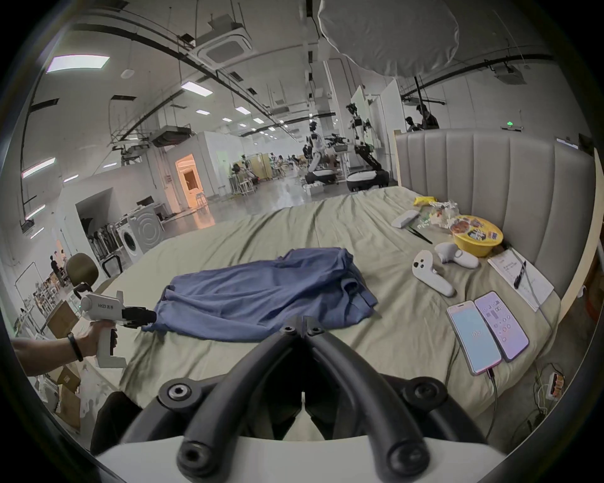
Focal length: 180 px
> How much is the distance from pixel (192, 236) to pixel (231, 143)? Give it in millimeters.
approximately 7391 mm
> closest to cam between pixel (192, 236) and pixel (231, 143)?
pixel (192, 236)
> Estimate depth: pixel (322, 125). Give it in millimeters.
approximately 6185 mm
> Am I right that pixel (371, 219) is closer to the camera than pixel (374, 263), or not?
no
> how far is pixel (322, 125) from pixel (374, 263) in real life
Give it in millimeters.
approximately 7471 mm
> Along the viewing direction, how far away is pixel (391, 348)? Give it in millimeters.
approximately 240 mm
